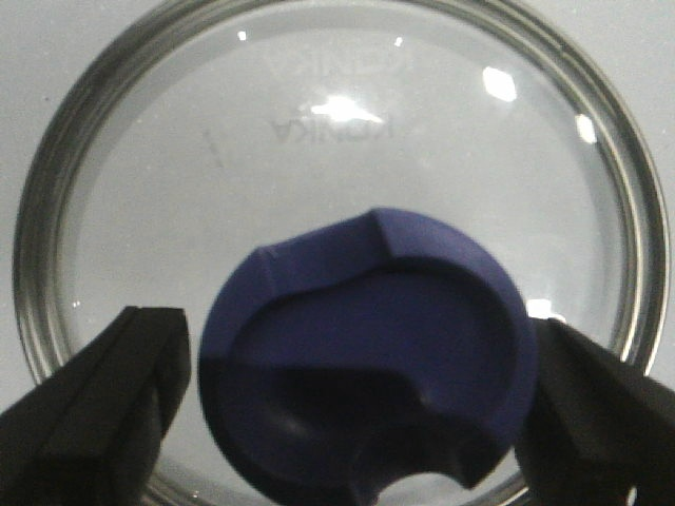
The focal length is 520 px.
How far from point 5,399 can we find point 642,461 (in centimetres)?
16.3

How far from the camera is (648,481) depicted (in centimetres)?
7.2

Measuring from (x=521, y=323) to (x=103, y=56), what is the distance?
0.403 ft

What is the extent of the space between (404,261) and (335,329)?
0.018m

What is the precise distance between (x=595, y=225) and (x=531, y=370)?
79 millimetres

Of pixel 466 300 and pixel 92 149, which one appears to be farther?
pixel 92 149

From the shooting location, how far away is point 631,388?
3.10 inches

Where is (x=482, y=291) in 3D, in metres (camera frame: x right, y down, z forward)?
(0.026, 0.011, 0.093)

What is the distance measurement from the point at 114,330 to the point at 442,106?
0.335 ft

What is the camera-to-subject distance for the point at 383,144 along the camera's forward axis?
147 mm

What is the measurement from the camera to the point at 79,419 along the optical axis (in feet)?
0.242

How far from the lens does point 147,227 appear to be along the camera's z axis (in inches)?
5.82

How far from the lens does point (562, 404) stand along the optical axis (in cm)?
8.3

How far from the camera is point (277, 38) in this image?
0.465 feet

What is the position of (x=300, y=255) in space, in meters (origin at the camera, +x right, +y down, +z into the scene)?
(-0.007, 0.005, 0.094)

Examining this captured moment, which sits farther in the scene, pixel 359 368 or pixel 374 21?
pixel 374 21

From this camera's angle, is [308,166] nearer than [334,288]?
No

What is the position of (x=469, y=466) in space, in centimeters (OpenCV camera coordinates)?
(2.5, 4.4, 9.8)

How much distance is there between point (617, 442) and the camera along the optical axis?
0.249 ft

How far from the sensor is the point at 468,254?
0.092m
